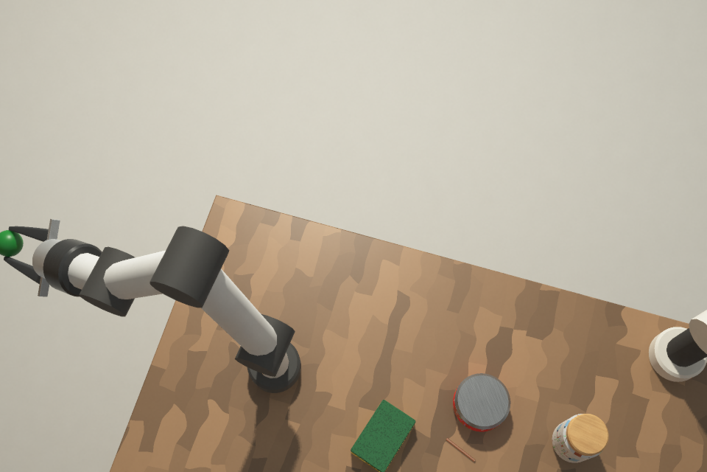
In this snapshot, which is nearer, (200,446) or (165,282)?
(165,282)

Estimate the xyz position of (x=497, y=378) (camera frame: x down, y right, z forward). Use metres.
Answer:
(0.219, 0.221, 1.237)

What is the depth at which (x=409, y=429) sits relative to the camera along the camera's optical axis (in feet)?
3.987

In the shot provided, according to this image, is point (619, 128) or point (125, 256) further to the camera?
point (619, 128)

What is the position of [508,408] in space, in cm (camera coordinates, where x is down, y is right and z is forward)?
(26.2, 23.5, 121.9)

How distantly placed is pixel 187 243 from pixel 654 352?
0.777 meters

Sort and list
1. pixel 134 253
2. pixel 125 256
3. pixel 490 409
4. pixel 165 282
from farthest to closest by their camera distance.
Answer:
1. pixel 134 253
2. pixel 490 409
3. pixel 125 256
4. pixel 165 282

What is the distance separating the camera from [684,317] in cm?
217.4

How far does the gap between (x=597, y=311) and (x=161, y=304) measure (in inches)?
50.30

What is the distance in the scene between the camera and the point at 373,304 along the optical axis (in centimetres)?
131.3

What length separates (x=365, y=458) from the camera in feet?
3.939

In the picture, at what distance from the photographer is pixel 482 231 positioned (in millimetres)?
2265

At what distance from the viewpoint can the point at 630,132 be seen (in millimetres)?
2375

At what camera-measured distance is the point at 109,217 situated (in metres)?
2.284

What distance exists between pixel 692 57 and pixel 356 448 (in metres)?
1.848

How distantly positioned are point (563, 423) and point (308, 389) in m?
0.390

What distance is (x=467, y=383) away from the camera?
123.1 centimetres
